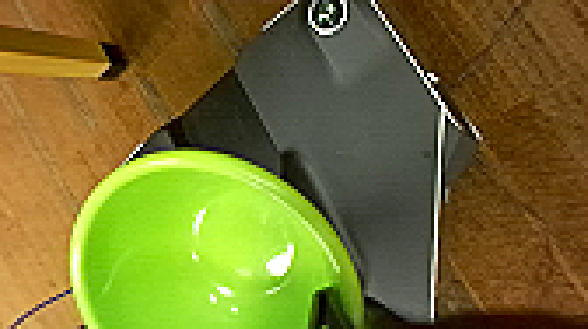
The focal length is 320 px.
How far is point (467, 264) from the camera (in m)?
0.715
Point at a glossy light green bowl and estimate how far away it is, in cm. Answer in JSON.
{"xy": [208, 250], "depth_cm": 16.5}
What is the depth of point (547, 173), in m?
0.624
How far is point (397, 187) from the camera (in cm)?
42.0
